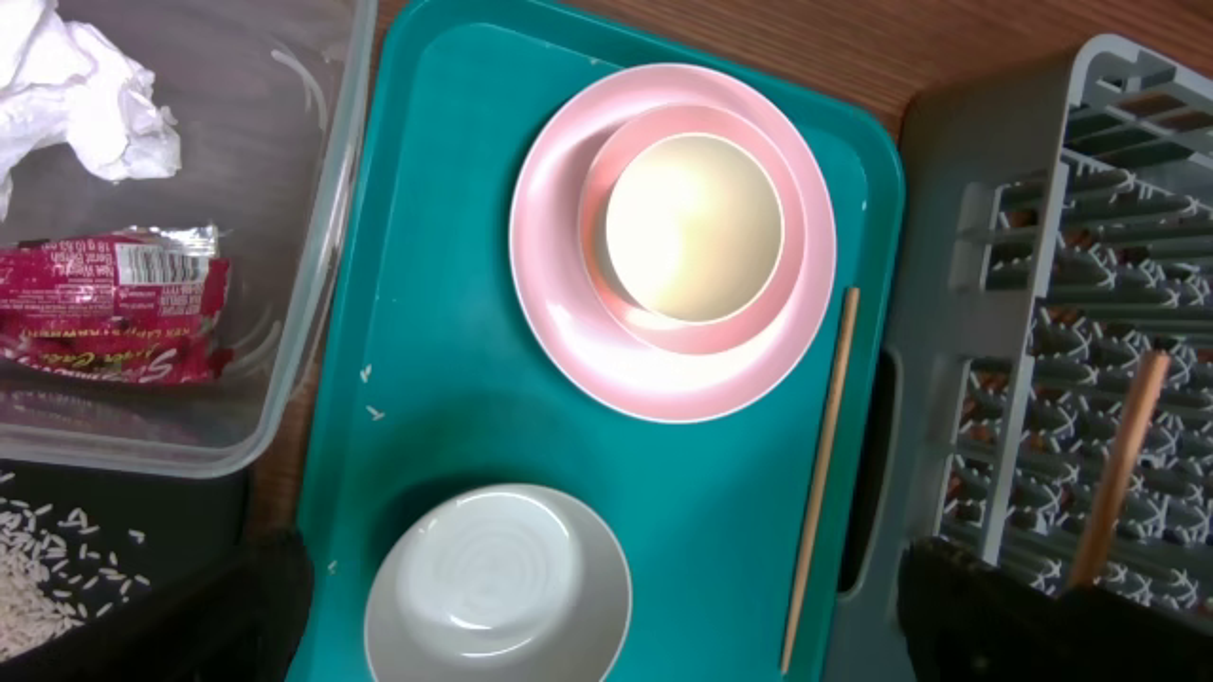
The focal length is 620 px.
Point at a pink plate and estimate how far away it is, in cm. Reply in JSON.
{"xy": [658, 385], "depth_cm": 33.4}
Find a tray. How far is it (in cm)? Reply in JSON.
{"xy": [696, 489], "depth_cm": 35.7}
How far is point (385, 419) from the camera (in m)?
0.301
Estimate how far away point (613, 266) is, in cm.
23.6
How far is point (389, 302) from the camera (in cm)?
29.9
